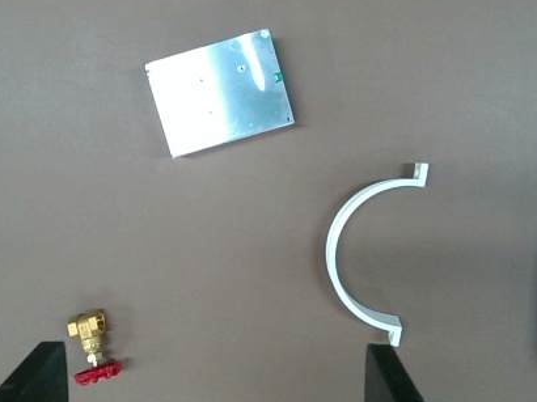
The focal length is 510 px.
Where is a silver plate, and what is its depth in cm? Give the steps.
Location: (219, 92)
Edge pixels: (159, 110), (282, 75)
Size in the image = √((282 − 159)² + (110 − 75)²) = 128 px
True size ≈ 12.9 cm
Depth = focal length × true size / size in the image = 510 × 12.9 / 128 = 51.4 cm
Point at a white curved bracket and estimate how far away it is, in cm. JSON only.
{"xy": [384, 321], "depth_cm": 54.5}
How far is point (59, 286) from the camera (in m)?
0.577
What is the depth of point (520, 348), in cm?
56.8
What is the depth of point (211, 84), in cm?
51.1
